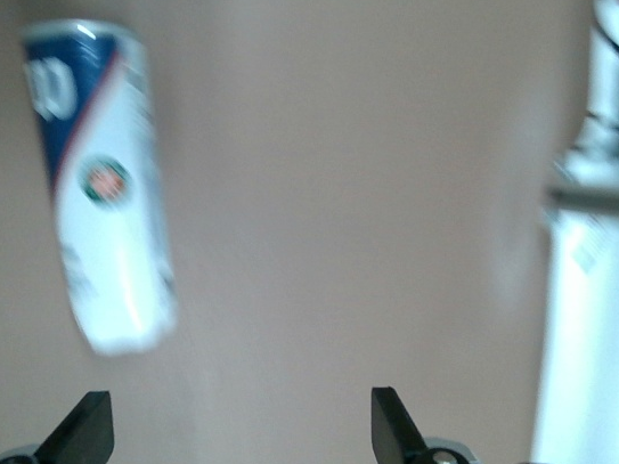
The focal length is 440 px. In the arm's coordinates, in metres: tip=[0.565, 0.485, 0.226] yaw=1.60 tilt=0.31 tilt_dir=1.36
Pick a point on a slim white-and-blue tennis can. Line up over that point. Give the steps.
Slim white-and-blue tennis can: at (84, 65)
Where the gripper would land: (176, 259)
Gap right in the image ~ -0.055 m
Gap up in the image ~ 0.141 m
Image right, in the arm's axes = (cos(yaw), sin(yaw)) = (cos(1.60), sin(1.60)) = (-0.029, 1.000)
Image up, in the arm's axes = (-sin(yaw), cos(yaw)) = (-1.000, -0.029)
Move = gap right * image right + gap up * image up = -0.055 * (-0.029, 1.000) + 0.141 * (-1.000, -0.029) = (-0.139, -0.059) m
Goal = tip + move = (0.565, 0.485) + (-0.139, -0.059) = (0.426, 0.426) m
Distance to move = sqrt((-0.139)**2 + (-0.059)**2) = 0.151 m
Lined up to begin with (within 0.02 m)? 0.151 >= 0.02, so no
